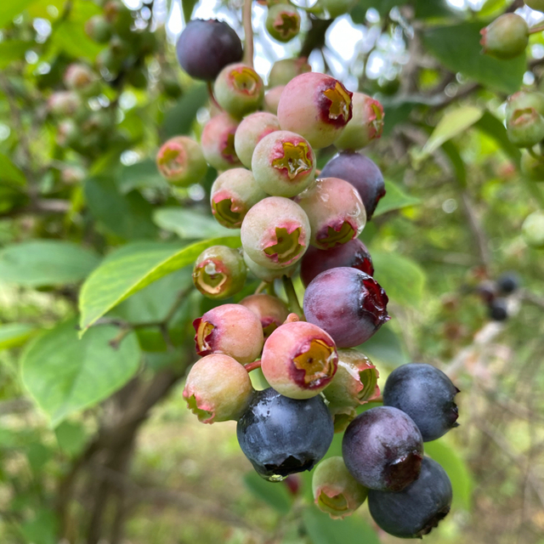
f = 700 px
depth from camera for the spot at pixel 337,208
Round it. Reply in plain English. From the lens, the spot at pixel 337,208 is about 10 cm away.
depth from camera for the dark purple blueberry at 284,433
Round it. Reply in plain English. From the lens, the dark purple blueberry at 284,433 is about 9 cm away.
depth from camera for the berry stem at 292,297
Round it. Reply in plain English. From the lens, the berry stem at 292,297 is about 11 cm away.
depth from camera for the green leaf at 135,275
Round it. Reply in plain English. From the lens, the green leaf at 135,275 is about 13 cm away.
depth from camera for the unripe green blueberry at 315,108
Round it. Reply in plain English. From the lens, the unripe green blueberry at 315,108 is about 11 cm away.
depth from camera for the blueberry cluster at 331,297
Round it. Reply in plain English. From the lens, the blueberry cluster at 331,297 is about 10 cm away.
